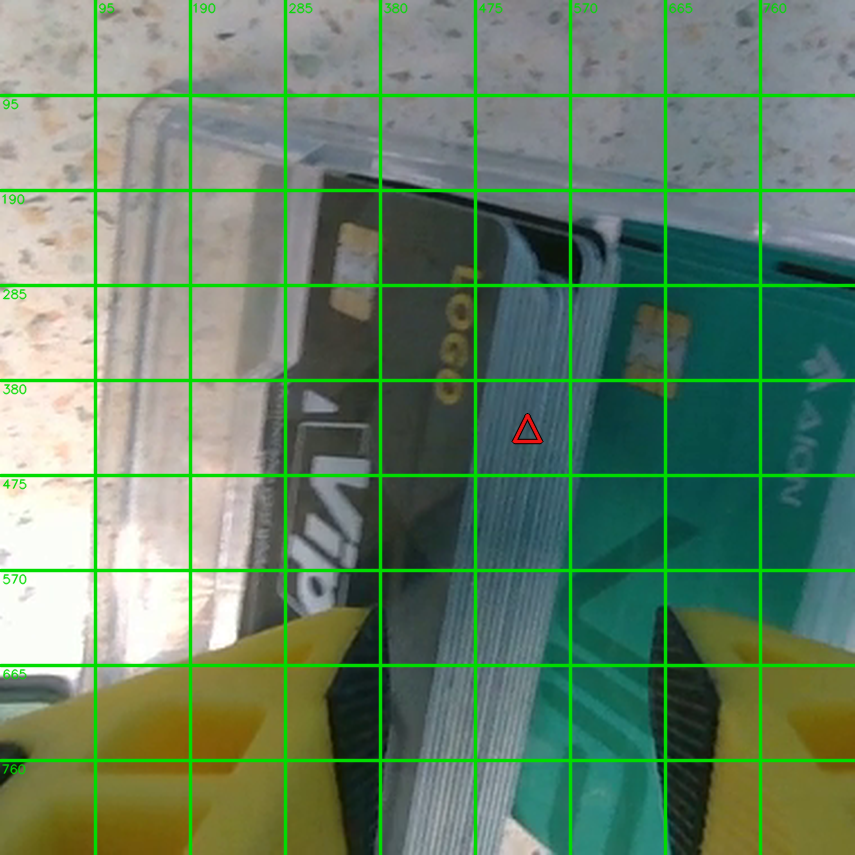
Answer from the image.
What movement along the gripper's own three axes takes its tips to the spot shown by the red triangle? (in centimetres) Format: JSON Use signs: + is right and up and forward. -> {"right_cm": 0.1, "up_cm": 2.2, "forward_cm": 0.9}
